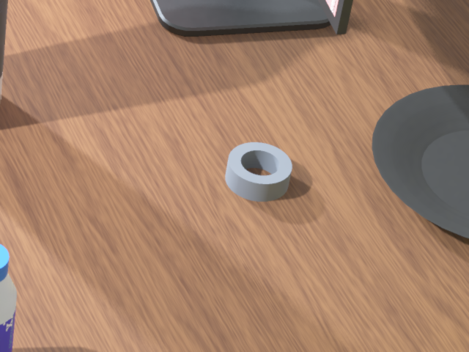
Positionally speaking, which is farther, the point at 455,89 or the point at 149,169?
the point at 455,89

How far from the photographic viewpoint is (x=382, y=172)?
1493 millimetres

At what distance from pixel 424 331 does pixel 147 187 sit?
25.5 cm

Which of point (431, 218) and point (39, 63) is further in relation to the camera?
point (39, 63)

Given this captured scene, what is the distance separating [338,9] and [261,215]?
17.5cm

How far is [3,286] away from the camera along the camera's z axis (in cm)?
122.4

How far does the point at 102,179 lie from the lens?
4.814ft

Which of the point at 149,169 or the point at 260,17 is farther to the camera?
the point at 260,17

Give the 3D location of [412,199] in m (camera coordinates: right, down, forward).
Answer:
(0.145, 0.019, 1.477)

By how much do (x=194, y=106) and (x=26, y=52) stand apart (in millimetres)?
156

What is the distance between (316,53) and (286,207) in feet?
0.72

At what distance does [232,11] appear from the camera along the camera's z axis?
1655 millimetres

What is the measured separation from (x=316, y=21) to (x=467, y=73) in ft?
0.48

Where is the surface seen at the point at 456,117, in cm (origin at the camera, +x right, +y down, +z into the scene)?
(19.3, -5.1, 158.2)

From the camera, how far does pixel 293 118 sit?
1563 millimetres

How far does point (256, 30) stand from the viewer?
1648 mm

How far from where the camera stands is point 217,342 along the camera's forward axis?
1345 mm

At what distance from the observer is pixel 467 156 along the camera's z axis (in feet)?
5.08

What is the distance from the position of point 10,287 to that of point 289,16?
1.718 feet

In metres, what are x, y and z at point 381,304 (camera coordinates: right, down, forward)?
(0.113, 0.099, 1.400)

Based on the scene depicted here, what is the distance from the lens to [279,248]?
4.701 feet
